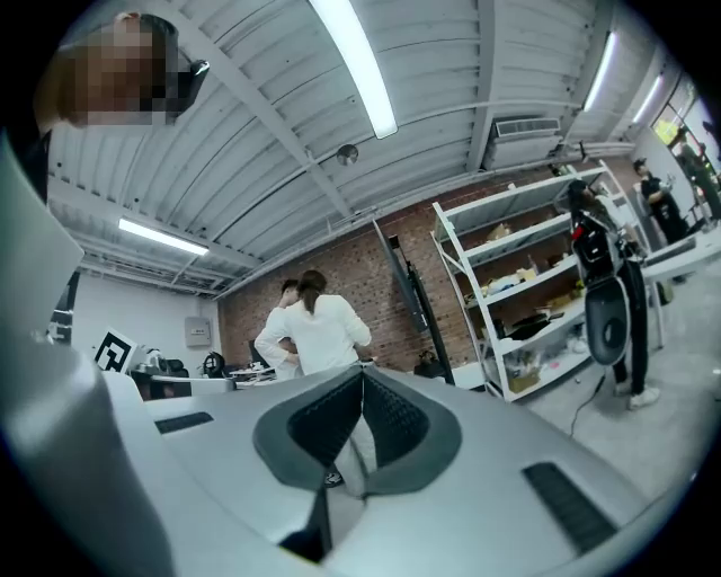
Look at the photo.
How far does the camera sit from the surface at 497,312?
Approximately 1579 mm.

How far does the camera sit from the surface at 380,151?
Approximately 1651 mm.

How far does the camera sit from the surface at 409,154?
Approximately 1752 mm.

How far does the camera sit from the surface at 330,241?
Approximately 2529 mm.

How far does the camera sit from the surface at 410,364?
Approximately 1857 mm.

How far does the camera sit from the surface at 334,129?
Approximately 1275 mm.

